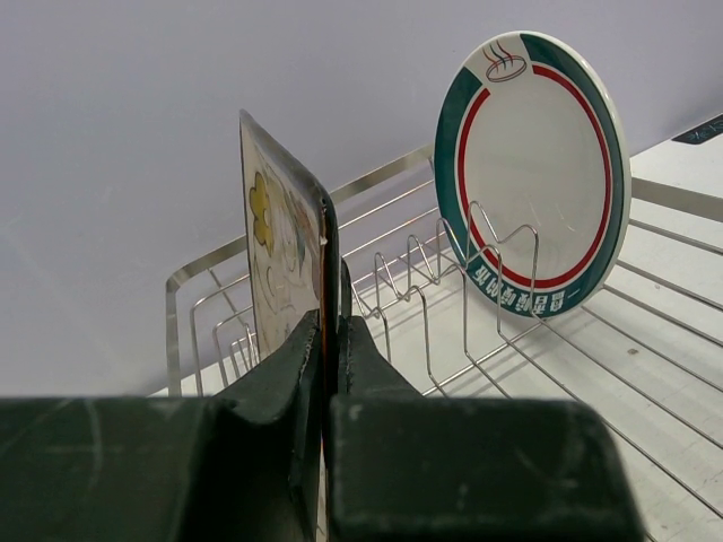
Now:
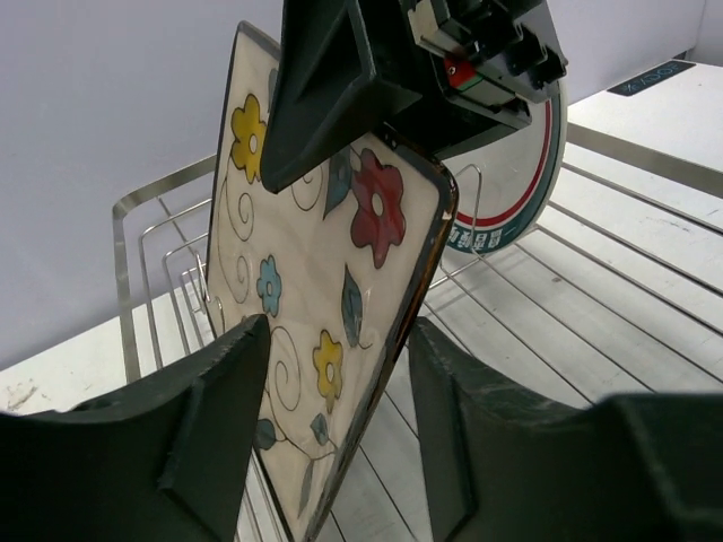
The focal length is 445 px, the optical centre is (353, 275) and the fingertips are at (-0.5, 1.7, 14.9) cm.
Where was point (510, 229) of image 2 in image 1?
[574, 291]
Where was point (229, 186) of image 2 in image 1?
[258, 263]
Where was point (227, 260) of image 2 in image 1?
[269, 332]
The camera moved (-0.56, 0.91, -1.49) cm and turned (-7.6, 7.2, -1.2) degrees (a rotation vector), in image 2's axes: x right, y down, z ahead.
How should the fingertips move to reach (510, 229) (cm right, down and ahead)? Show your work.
Match in image 1: (574, 291)
Lens distortion: small
Corrected for the turn = (574, 291) rotated by (7.6, -7.2, 1.2) degrees = (509, 236)
Shift in y = 236 − 229 = 7 px, too small to triangulate
Depth by eye ≈ 31.2 cm
Right of the camera = (x − centre x) × depth ÷ focal length = (510 − 353) × 31.2 ÷ 445 = 11.0 cm
Down from the camera = (y − centre y) × depth ÷ focal length = (229 − 275) × 31.2 ÷ 445 = -3.2 cm
From the fingertips = (right, down, depth) − fingertips = (11.0, -3.2, 31.2) − (-0.5, 1.7, 14.9) = (11.5, -4.9, 16.3) cm
If I closed now, would that point be between the fingertips? no
